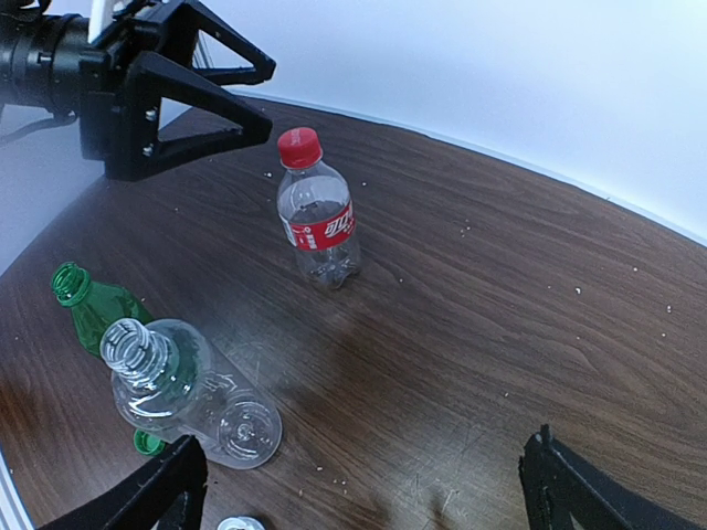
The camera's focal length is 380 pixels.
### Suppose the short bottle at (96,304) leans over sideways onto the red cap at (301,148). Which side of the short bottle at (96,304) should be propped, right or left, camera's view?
right

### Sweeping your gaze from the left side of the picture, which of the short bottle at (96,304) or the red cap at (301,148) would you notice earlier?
the short bottle

